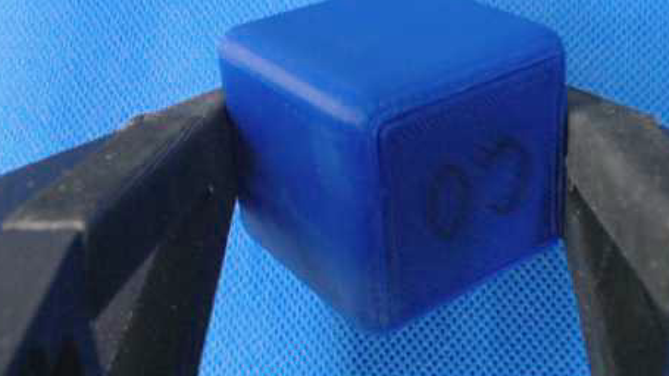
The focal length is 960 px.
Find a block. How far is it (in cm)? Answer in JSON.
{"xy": [360, 74], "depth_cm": 12.6}
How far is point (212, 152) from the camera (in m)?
0.140
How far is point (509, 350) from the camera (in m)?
0.169
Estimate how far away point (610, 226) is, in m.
0.116
